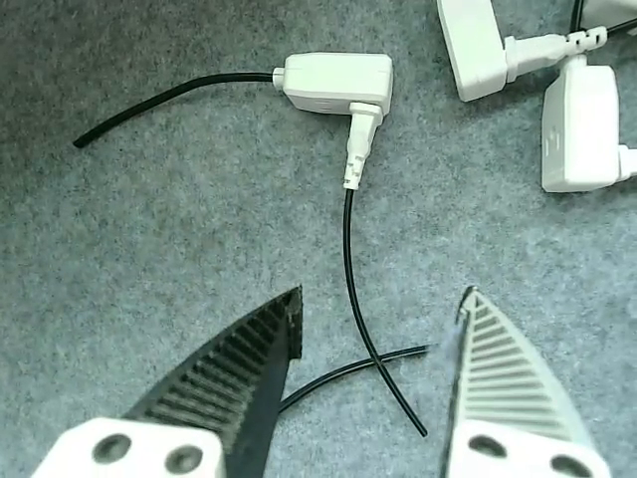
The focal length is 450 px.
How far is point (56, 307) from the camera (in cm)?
26.7
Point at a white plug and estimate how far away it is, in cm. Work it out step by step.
Location: (360, 150)
Endpoints: (360, 181), (366, 104)
Apparent span = √((366 − 360)² + (181 − 104)²) = 77 px
Real span ≈ 3.5 cm
Depth = focal length × real span ÷ apparent span = 450 × 3.5 ÷ 77 = 20.5 cm
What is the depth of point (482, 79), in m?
0.190
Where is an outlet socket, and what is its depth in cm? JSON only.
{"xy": [332, 82], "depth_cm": 20.1}
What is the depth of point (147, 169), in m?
0.252
